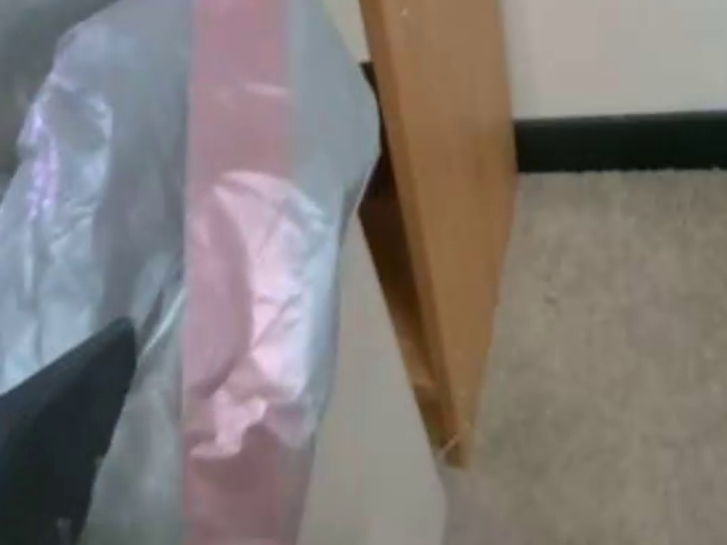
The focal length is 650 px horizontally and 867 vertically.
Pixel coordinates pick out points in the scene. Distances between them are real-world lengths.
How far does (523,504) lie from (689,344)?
19.0cm

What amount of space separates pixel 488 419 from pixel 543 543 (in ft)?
0.336

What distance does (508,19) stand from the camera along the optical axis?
69.7 centimetres

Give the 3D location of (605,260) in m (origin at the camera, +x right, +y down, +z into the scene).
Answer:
(0.247, -0.010, 0.647)

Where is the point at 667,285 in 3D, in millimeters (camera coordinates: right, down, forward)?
(292, 9, 607)

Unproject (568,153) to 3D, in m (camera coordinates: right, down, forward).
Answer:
(0.242, -0.106, 0.749)

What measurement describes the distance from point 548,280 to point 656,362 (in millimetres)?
127

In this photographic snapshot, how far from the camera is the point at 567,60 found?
2.285 feet

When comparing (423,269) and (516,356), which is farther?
(516,356)

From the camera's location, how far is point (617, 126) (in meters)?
0.714

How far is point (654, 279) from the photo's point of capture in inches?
24.21

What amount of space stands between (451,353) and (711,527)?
211 millimetres

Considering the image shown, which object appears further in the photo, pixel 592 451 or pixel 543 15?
pixel 543 15

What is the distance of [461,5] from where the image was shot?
550 millimetres

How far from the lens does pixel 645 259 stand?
63.5 cm

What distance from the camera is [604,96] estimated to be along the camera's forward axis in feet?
2.309

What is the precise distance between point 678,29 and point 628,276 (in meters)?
0.199

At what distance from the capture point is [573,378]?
575 millimetres

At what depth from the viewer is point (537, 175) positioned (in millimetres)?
765

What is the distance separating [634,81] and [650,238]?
0.436 ft

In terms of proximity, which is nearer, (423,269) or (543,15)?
(423,269)
